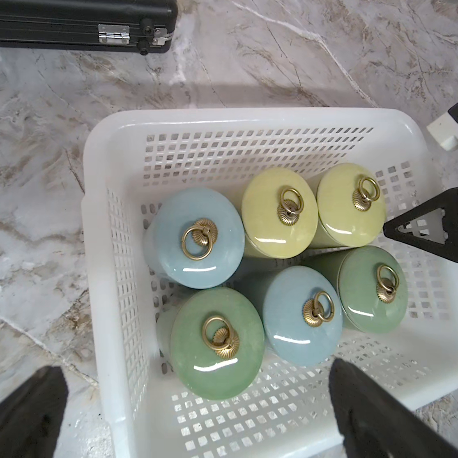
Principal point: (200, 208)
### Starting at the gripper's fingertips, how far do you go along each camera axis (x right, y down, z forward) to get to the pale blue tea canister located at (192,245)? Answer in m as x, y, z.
-0.004, -0.033, 0.113

